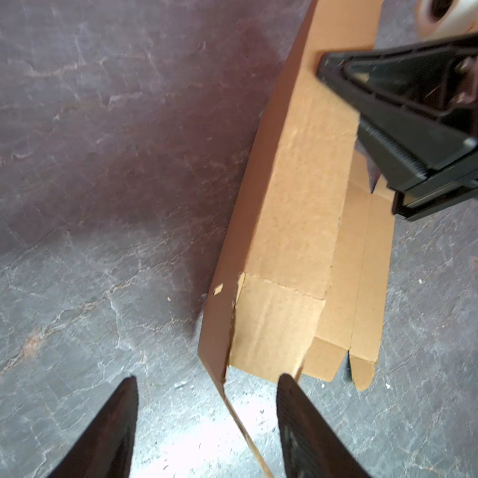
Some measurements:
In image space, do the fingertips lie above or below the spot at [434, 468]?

The fingertips appear above the spot at [434, 468] in the picture.

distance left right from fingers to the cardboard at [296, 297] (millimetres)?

About 41 mm right, I think.

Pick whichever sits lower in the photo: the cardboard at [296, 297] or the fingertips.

The fingertips are lower in the photo.

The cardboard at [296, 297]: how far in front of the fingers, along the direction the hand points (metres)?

0.035 m.

